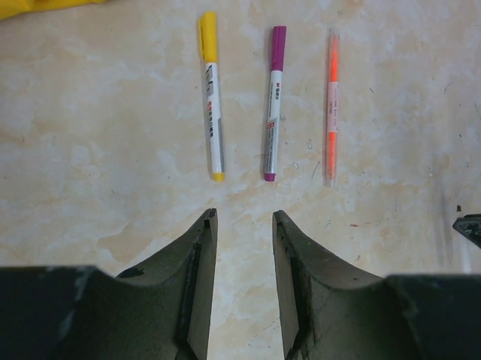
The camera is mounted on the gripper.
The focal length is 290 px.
To place the orange pen at column 333, row 85 at the yellow-ended pen at column 207, row 22, the robot would have to move it horizontally to the left in the image.
Looking at the gripper, you'd find the purple pen at column 279, row 30 off to the right in this shot.
the on-screen vertical direction for getting the yellow-ended pen at column 207, row 22 to the orange pen at column 333, row 85 is down
The purple pen at column 279, row 30 is the target; the vertical direction the orange pen at column 333, row 85 needs to travel in the image is up.
